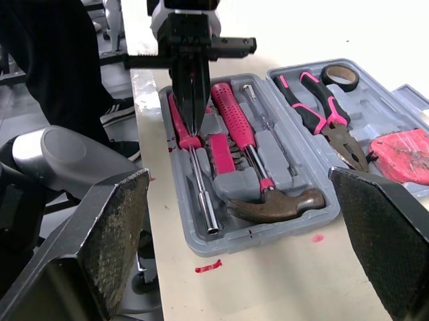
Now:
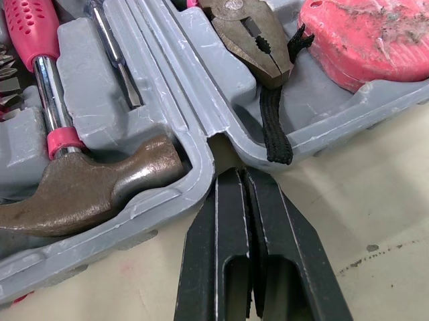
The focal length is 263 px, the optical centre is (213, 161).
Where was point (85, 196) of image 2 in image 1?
[285, 207]
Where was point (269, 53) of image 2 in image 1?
[358, 161]
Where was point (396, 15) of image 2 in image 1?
[418, 154]
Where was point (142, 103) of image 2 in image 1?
[298, 174]
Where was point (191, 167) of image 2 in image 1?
[329, 203]
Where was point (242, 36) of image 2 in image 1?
[344, 152]
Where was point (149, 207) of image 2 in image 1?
[316, 215]
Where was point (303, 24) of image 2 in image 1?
[373, 151]
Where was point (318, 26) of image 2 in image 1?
[381, 153]
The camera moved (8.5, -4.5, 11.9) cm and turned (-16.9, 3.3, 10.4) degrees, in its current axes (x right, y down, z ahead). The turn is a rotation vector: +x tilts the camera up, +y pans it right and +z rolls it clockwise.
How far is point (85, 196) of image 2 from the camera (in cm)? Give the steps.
In image 1: (285, 207)
Lens distortion: small
Corrected for the turn = (285, 207) rotated by (16.9, -3.3, -10.4) degrees = (269, 117)
Parallax in x = 269 - 85 = 184 px
Pixels from centre = 269 - 213 = 56 px
Depth = (focal length * move right - pixels from centre * move ahead) / parallax = (263 * 8.5 - 56 * 11.9) / 184 = (2235.5 - 666.4) / 184 = 1569.1 / 184 = 8.5 cm
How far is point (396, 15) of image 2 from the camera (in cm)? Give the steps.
In image 1: (418, 154)
Lens distortion: too large to triangulate
Depth ~ 10.2 cm
